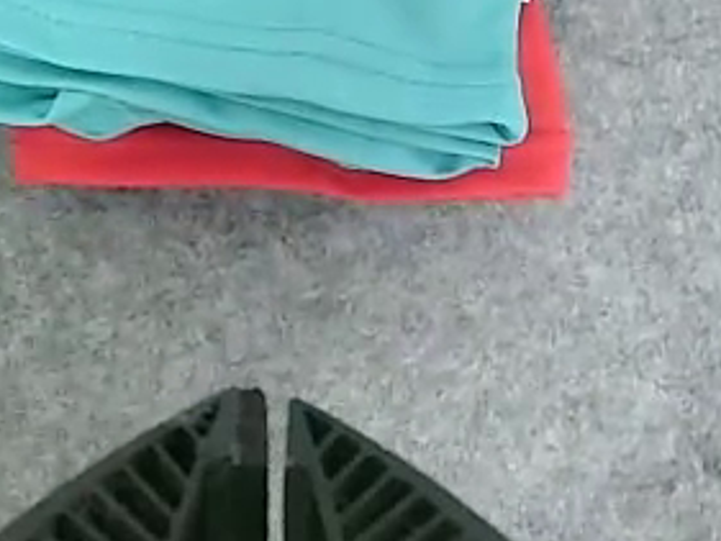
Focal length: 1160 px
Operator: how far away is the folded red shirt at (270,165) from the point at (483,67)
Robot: 56mm
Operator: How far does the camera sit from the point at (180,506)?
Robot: 116mm
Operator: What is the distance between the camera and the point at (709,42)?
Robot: 360mm
